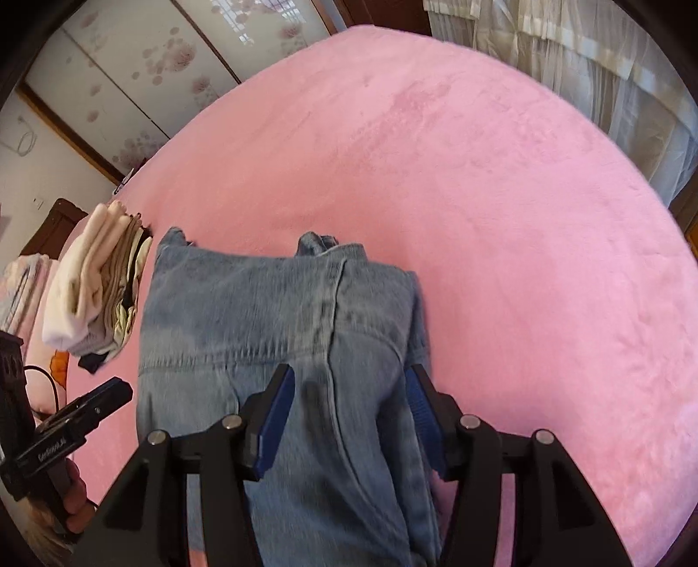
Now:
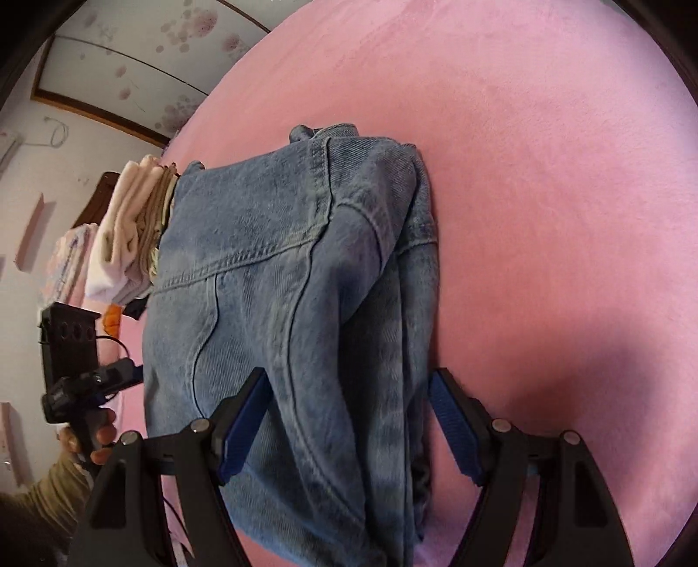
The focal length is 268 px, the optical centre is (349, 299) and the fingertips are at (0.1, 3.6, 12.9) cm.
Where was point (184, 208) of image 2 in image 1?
[172, 283]
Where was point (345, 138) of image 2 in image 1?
[358, 260]
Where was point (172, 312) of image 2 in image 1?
[180, 394]
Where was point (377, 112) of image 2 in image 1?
[376, 228]
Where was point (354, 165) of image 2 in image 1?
[369, 289]
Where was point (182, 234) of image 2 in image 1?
[174, 312]
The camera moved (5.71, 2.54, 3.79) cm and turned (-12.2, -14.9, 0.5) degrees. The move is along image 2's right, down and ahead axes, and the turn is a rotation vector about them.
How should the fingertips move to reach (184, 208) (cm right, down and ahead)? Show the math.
In image 1: (172, 283)
Lens distortion: too large to triangulate
Estimated depth ~ 20.7 cm
Right of the camera ~ -15.5 cm
Down from the camera ~ -8.5 cm
Offset = (right, down, depth) - fingertips = (-15.5, -8.5, 20.7) - (0.1, 3.6, 12.9) = (-15.6, -12.1, 7.8) cm
Between the fingers? no
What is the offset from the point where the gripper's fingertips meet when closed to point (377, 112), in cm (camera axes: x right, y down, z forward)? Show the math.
In image 1: (376, 228)
Lens distortion: large, but it has little effect on this depth
Without the rotation = (376, 228) rotated by (12.2, 14.9, -0.5) degrees = (455, 154)
Parallax in x = 455 - 377 = 78 px
Pixels from centre = 455 - 349 = 106 px
Depth = (focal length * move right - pixels from centre * move ahead) / parallax = (268 * 5.71 - 106 * 3.79) / 78 = (1530.28 - 401.74) / 78 = 1128.54 / 78 = 14.5 cm
Right of the camera ~ 1.9 cm
Down from the camera ~ -12.4 cm
Offset = (right, down, depth) - fingertips = (1.9, -12.4, 14.5) - (0.1, 3.6, 12.9) = (1.8, -16.0, 1.6) cm
Between the fingers? no
